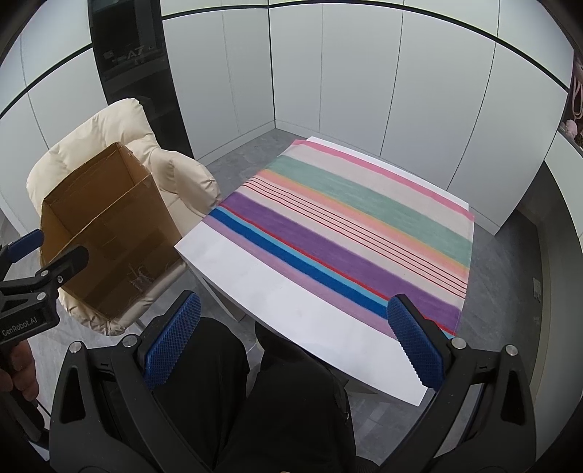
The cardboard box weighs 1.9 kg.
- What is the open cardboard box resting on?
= The cream padded chair.
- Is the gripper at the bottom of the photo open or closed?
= Open
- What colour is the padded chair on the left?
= The padded chair is cream.
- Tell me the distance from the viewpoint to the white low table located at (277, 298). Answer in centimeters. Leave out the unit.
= 35.6
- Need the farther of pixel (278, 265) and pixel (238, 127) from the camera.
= pixel (238, 127)
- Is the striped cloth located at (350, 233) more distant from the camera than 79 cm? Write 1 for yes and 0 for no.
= 0
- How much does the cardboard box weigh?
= The cardboard box weighs 1.9 kg.
